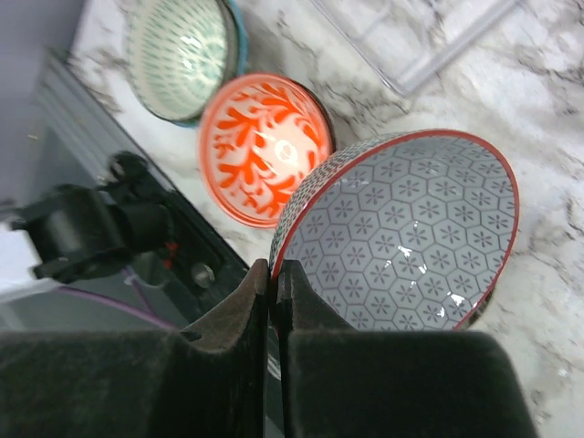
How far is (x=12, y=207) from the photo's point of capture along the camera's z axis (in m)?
0.617

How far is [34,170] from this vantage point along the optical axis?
1.851ft

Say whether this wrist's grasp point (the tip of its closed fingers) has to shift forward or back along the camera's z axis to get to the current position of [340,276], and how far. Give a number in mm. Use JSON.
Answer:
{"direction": "forward", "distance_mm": 25}

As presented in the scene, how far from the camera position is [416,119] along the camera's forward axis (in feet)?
0.926

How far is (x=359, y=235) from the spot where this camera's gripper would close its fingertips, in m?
0.048

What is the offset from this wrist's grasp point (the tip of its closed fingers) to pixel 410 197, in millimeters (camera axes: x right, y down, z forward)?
(62, -29, 20)

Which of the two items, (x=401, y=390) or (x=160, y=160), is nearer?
(x=401, y=390)

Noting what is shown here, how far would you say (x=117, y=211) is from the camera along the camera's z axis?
359mm

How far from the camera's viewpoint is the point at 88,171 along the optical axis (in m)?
0.493

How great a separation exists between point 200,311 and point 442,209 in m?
0.345

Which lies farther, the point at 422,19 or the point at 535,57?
the point at 422,19

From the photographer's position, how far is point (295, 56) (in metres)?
0.320

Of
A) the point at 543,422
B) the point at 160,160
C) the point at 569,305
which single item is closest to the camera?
the point at 569,305

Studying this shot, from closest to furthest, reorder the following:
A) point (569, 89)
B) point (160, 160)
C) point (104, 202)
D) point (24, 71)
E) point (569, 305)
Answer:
point (569, 89) → point (569, 305) → point (104, 202) → point (160, 160) → point (24, 71)

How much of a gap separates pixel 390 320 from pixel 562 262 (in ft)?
0.545

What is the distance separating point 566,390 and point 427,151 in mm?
249

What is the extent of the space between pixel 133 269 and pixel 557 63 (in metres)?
0.495

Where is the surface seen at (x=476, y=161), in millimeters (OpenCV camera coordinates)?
(75, -25, 147)

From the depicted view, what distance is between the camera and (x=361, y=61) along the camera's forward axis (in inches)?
11.56

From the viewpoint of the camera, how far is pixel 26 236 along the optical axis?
301mm

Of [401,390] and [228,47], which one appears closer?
[401,390]

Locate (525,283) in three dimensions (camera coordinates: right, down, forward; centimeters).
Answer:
(17.5, 4.7, 26.9)

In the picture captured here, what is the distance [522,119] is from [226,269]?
313 mm

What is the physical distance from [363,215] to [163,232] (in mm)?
301

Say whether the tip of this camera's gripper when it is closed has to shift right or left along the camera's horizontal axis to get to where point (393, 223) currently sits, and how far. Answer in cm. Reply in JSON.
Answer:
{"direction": "right", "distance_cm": 5.6}

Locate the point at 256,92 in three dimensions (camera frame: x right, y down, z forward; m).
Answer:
(-0.029, -0.100, 0.281)

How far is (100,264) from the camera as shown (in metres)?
0.330
